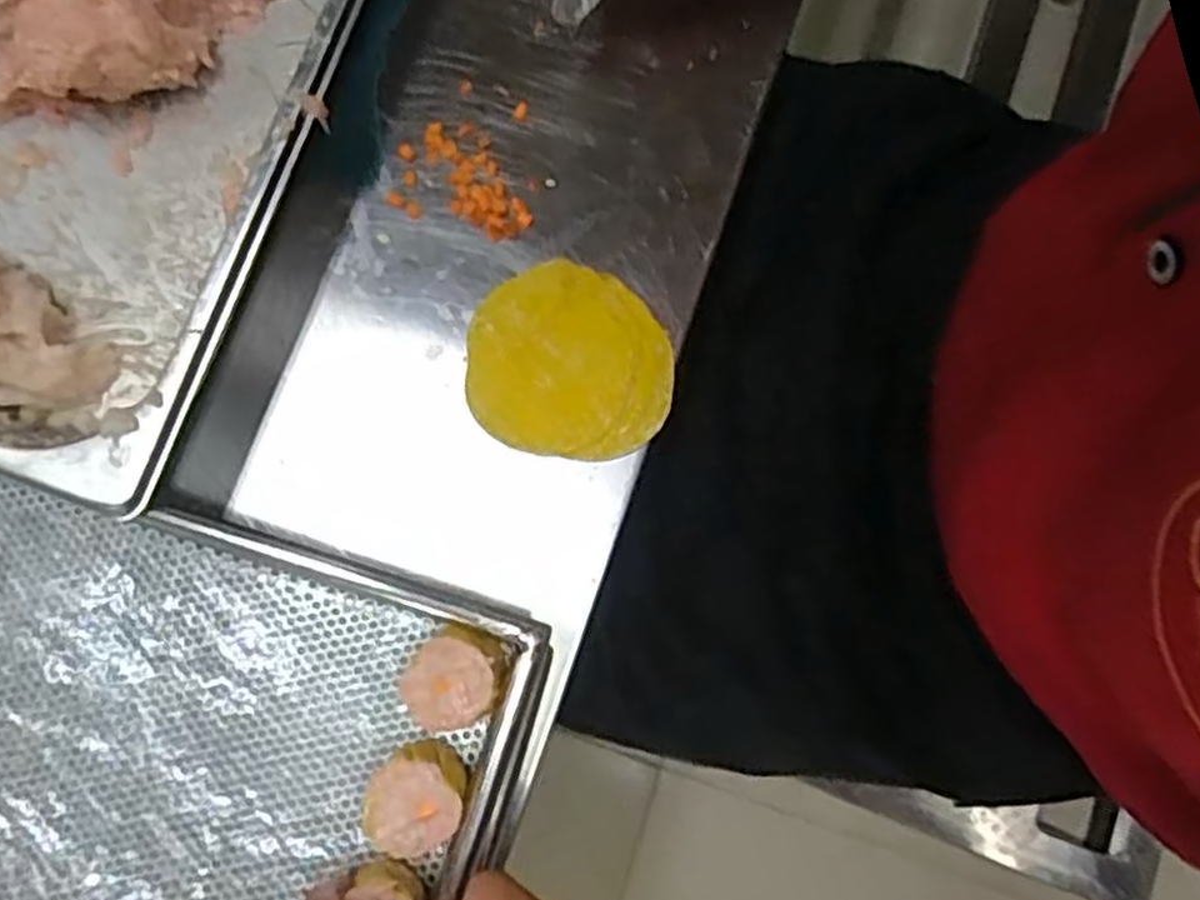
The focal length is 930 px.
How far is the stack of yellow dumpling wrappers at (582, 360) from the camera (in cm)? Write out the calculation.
Edge pixels: (465, 362), (675, 360)
Real size ≈ 10.0 cm
Apparent size = sqrt((675 - 465)^2 + (362 - 360)^2) = 210 px
Distance from the camera = focal length * real size / apparent size = 930 * 10.0 / 210 = 44.3 cm
